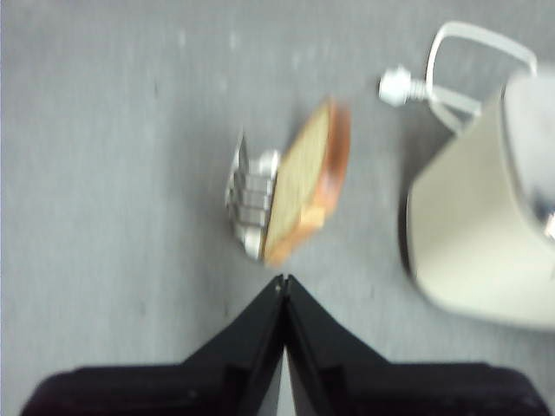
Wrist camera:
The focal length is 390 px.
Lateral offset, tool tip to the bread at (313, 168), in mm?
Should be 22 mm right.
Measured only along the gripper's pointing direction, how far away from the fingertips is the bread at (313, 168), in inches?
Approximately 6.8 in.
